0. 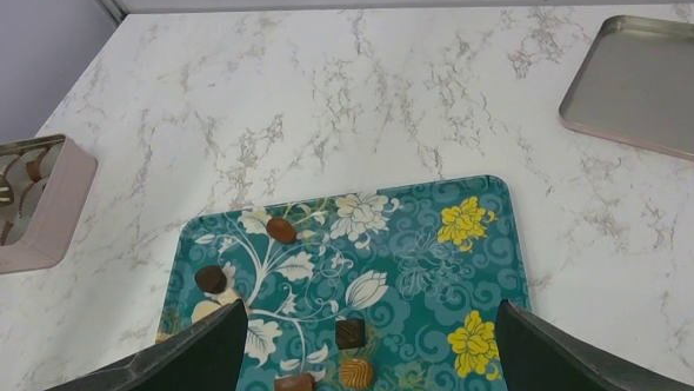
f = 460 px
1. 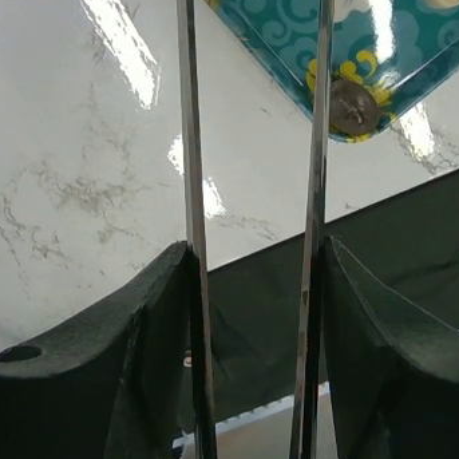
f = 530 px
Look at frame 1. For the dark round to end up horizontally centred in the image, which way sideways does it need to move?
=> left
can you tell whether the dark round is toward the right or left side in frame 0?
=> left
